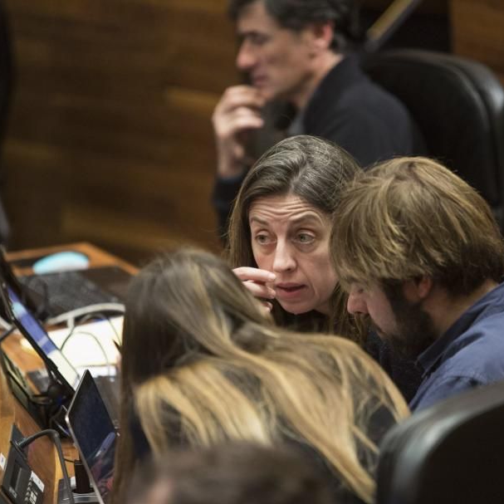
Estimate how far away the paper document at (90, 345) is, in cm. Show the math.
Edge pixels: (49, 336), (123, 321)
Physical size ≈ 11.3 cm
Apparent size = √((123 − 49)² + (336 − 321)²) = 76 px
Focal length ≈ 4810 px
Distance from the camera = focal length × physical size / apparent size = 4810 × 11.3 / 76 = 715.2 cm
